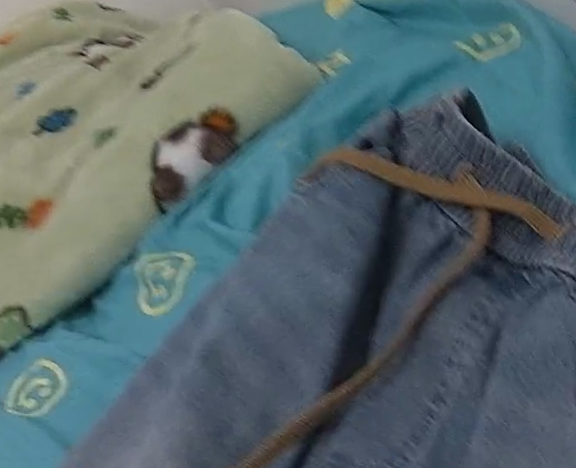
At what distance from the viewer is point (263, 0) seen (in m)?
1.043

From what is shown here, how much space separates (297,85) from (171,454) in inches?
15.11

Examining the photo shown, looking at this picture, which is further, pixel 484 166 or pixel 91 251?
pixel 91 251

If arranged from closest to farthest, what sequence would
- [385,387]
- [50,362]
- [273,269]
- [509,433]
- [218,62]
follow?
[509,433], [385,387], [273,269], [50,362], [218,62]

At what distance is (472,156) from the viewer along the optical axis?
11.89 inches

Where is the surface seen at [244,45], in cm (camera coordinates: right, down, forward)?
(-4.3, -19.1, 60.3)

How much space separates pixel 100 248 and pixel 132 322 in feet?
0.319

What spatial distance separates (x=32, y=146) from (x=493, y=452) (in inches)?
25.65

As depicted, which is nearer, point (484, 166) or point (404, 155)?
point (484, 166)

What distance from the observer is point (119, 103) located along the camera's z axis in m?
0.703

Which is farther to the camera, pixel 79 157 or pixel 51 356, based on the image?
pixel 79 157

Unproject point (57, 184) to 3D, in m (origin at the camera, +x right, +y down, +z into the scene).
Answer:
(-0.246, -0.060, 0.635)

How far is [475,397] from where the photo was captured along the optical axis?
0.237 meters

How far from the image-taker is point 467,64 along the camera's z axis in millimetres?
493

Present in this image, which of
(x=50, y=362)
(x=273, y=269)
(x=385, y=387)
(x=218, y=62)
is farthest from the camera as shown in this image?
(x=218, y=62)

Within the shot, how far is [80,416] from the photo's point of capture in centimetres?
45.2

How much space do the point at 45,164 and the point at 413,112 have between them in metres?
0.471

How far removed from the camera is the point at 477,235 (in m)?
0.290

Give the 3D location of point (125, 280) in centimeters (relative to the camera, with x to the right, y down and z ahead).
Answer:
(-15.0, 4.0, 56.0)

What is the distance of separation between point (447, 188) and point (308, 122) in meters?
0.211

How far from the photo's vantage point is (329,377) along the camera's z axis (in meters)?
0.286

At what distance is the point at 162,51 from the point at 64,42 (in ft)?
1.115

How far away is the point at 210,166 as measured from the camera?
1.826 feet
